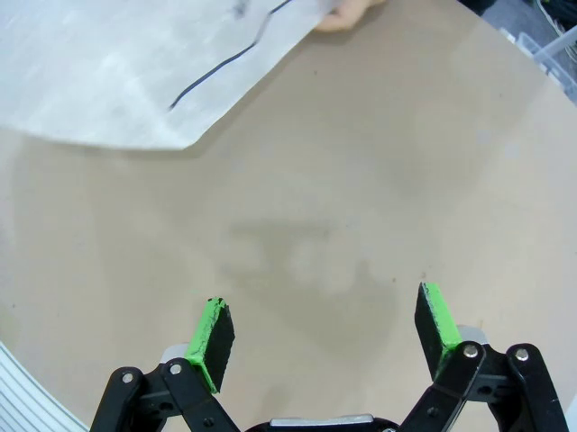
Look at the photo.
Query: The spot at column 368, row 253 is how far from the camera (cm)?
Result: 25.4 cm, roughly.
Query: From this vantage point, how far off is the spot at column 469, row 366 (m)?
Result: Approximately 0.074 m.
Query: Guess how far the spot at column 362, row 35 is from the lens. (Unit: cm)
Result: Looks like 27.2 cm.
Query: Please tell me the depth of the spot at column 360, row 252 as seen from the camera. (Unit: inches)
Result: Its depth is about 10.0 in.
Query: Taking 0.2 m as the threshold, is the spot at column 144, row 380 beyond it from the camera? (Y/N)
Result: N
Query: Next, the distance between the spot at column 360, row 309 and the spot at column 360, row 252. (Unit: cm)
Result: Somewhere around 4.6 cm.
